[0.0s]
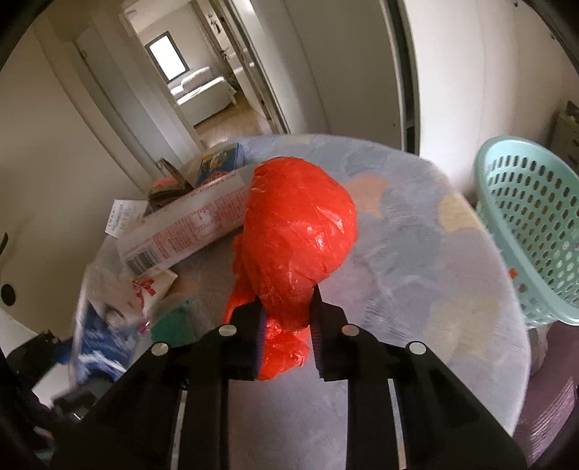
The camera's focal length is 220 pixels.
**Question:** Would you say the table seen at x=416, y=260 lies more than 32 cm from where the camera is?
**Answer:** no

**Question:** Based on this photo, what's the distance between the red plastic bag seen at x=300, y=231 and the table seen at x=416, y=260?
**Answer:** 9.7 cm

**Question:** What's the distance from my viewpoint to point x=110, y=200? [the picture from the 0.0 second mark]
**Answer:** 70.7 cm

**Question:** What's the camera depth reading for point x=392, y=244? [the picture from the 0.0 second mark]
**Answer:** 15.3 cm

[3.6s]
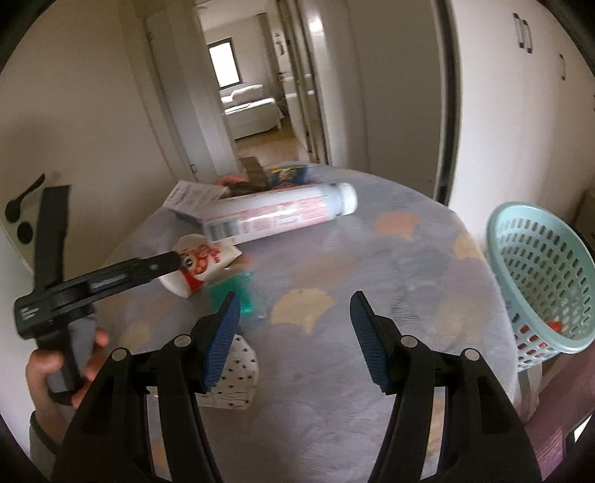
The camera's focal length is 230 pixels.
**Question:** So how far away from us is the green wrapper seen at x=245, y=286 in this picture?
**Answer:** 23.0 cm

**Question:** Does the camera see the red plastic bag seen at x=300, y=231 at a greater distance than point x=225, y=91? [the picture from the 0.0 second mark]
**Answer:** no

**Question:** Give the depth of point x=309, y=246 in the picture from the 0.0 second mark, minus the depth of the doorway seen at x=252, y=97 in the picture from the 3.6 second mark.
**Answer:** -368.3 cm

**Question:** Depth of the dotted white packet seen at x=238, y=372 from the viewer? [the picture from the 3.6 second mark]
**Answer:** 16.1 cm

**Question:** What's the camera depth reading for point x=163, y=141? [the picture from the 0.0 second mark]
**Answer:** 186.4 cm

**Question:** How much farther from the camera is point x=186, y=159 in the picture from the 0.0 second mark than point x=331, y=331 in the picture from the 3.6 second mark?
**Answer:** 193.1 cm

